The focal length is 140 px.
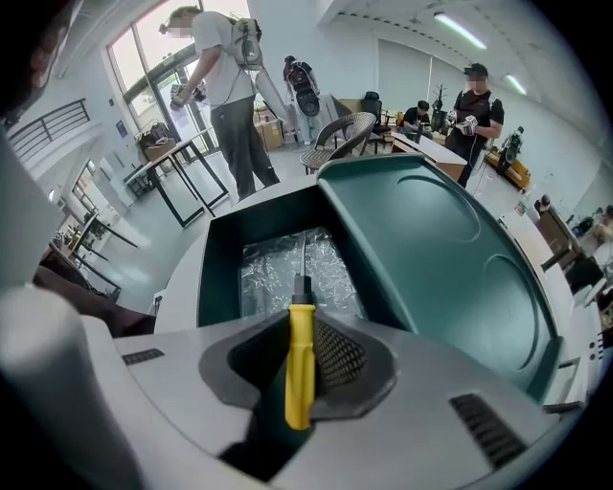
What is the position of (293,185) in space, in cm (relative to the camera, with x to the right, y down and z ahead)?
(-1.9, -10.4, 25.7)

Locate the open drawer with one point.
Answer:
[215, 259]

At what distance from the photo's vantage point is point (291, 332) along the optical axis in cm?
9.4

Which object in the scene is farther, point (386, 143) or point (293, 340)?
point (386, 143)

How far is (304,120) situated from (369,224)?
3.008 meters

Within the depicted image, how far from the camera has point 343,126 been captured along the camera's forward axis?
3.243 feet

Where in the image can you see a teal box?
(431, 259)

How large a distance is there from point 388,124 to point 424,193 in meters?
4.270

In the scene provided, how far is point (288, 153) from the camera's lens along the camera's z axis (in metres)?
2.291

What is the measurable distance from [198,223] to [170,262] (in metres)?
0.504

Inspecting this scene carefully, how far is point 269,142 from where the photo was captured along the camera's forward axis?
244.7cm

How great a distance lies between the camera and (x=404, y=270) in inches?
2.75

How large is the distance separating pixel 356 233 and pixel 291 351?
96 mm

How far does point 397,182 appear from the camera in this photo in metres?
0.114

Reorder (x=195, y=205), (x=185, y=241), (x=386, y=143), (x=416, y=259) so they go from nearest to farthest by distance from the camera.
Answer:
1. (x=416, y=259)
2. (x=185, y=241)
3. (x=195, y=205)
4. (x=386, y=143)

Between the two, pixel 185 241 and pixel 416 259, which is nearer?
pixel 416 259

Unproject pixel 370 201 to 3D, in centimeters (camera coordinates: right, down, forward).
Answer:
(5.1, -3.1, 10.3)

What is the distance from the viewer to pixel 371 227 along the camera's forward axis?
0.089 m

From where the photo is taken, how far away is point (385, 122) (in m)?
2.624
